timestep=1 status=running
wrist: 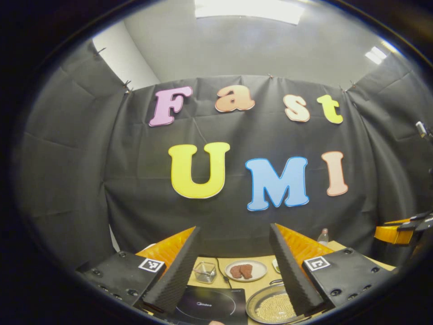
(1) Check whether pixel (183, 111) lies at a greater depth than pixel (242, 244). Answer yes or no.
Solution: Yes
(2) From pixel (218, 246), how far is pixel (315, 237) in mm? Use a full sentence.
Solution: The vector from pixel (218, 246) to pixel (315, 237) has a length of 621 mm.
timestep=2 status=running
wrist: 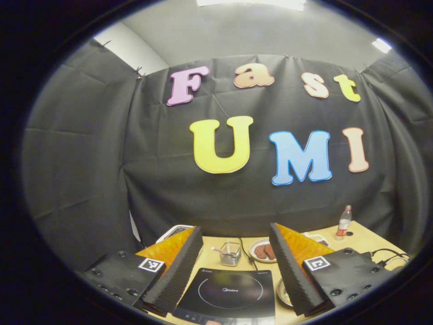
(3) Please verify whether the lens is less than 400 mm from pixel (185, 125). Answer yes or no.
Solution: No
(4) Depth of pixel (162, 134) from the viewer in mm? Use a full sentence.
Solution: Relative to the camera, pixel (162, 134) sits at a depth of 890 mm.
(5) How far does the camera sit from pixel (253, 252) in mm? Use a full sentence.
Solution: Along the camera's viewing axis, pixel (253, 252) is 587 mm out.
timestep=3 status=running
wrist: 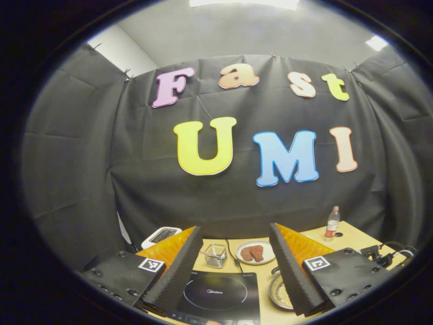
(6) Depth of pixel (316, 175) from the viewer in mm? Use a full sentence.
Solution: From where the picture was taken, pixel (316, 175) is about 697 mm away.
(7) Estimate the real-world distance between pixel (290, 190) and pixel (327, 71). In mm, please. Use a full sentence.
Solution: The real-world distance between pixel (290, 190) and pixel (327, 71) is approximately 1166 mm.
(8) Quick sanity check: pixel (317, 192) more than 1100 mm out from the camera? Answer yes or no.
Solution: No
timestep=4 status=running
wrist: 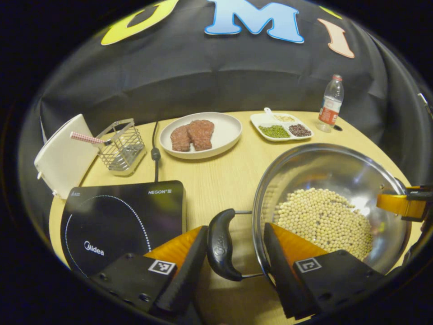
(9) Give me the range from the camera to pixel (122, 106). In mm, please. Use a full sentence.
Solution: From the viewpoint of this photo, pixel (122, 106) is 436 mm away.
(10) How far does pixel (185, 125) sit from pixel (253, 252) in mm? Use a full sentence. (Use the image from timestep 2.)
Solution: Pixel (185, 125) lies at a distance from pixel (253, 252) of about 907 mm.
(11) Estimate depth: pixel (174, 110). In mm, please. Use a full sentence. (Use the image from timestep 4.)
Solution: Pixel (174, 110) is at a depth of 489 mm.
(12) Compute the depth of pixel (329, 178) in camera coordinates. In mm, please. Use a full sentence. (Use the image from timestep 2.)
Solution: The depth of pixel (329, 178) is 654 mm.
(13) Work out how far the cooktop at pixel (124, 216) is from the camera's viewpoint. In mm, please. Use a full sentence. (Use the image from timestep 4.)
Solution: Along the camera's viewing axis, the cooktop at pixel (124, 216) is 153 mm out.
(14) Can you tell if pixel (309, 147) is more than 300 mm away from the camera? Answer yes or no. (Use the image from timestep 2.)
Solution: Yes
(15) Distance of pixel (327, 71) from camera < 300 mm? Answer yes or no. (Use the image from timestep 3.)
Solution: No
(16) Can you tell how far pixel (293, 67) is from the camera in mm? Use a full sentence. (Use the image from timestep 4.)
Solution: Along the camera's viewing axis, pixel (293, 67) is 368 mm out.
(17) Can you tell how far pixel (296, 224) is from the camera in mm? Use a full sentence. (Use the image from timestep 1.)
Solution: The estimated depth of pixel (296, 224) from the camera is 686 mm.
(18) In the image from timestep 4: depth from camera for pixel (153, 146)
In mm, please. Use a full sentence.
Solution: From the lens, pixel (153, 146) is about 336 mm away.
